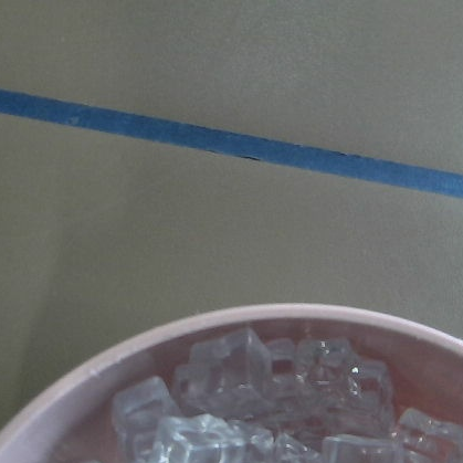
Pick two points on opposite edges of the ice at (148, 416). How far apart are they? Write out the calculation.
Physical size ~ 2.4 cm
Endpoints: (118, 432), (175, 403)
Size in the image = sqrt((175 - 118)**2 + (432 - 403)**2) = 64 px
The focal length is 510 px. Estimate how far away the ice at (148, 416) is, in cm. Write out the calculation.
Distance from the camera = focal length * physical size / size in the image = 510 * 2.4 / 64 = 19.1 cm
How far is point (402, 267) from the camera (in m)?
0.227
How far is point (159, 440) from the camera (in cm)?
17.4
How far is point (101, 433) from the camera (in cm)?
19.2
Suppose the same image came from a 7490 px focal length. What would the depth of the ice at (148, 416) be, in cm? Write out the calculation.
Distance from the camera = focal length * physical size / size in the image = 7490 * 2.4 / 64 = 280.9 cm
